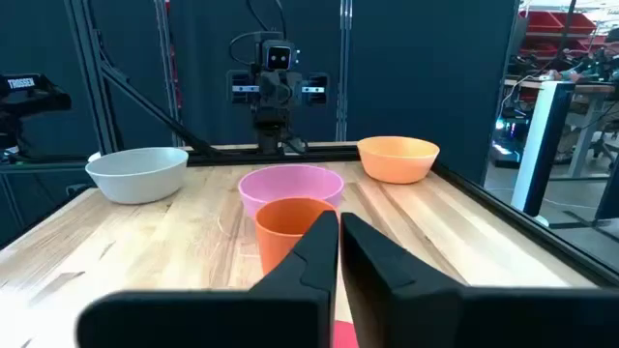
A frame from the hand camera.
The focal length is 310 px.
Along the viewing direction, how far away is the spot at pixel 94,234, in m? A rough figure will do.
0.45 meters, roughly.
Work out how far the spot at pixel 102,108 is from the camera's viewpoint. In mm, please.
It's about 657 millimeters away.
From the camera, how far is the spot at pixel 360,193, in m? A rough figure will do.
The camera is 0.59 meters from the spot at pixel 360,193.
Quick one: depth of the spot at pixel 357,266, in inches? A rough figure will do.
Roughly 3 inches.
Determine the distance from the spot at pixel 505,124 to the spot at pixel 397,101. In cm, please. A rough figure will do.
Best guess: 228 centimeters.
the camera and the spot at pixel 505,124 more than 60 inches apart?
yes
